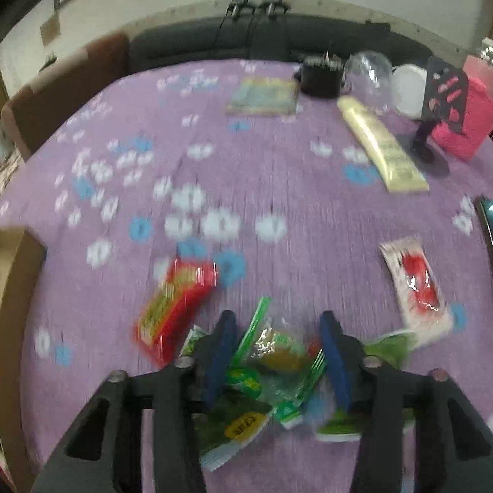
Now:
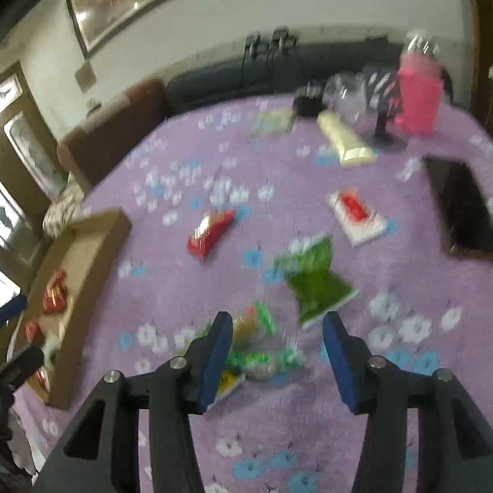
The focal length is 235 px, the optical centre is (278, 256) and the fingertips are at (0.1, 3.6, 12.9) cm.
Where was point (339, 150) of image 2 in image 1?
[382, 162]
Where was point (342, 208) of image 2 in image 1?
[405, 279]
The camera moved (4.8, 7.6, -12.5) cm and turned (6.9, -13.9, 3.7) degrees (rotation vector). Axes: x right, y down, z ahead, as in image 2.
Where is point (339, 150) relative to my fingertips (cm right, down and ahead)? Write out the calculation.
Same point in image 1: (382, 162)
Lens distortion: large, but it mostly cancels out here
Corrected for the turn = (382, 162) rotated by (-6.9, 13.9, -3.7) degrees = (446, 173)
Disparity in x = 446 − 339 = 107 px
Pixels from centre = 446 − 278 = 168 px
Depth = (focal length × move right − pixels from centre × move ahead) ÷ disparity = (235 × 4.8 − 168 × (-12.5)) ÷ 107 = (1128 − (-2100)) ÷ 107 = 3228 ÷ 107 = 30.2 cm
Right of the camera ≈ 8.7 cm
Down from the camera ≈ -15.0 cm
From the fingertips = (right, down, depth) − fingertips = (8.7, -15.0, 30.2) − (0.1, 3.6, 12.9) = (8.6, -18.6, 17.3) cm
Between the fingers? no
